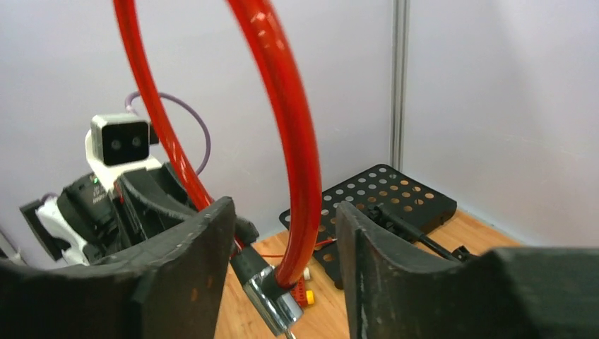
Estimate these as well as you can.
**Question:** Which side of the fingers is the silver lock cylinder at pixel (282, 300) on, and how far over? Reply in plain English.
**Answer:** About 0.3 centimetres left, I think.

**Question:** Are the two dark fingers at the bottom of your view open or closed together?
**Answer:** Open, with a gap between them

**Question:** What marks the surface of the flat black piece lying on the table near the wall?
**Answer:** It is covered with rows of round spots that look like holes.

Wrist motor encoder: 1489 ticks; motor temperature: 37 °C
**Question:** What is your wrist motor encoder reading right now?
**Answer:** My wrist motor encoder reads 1489 ticks.

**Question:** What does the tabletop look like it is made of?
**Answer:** It looks like it is made of light brown wood, or something with a wood-like finish.

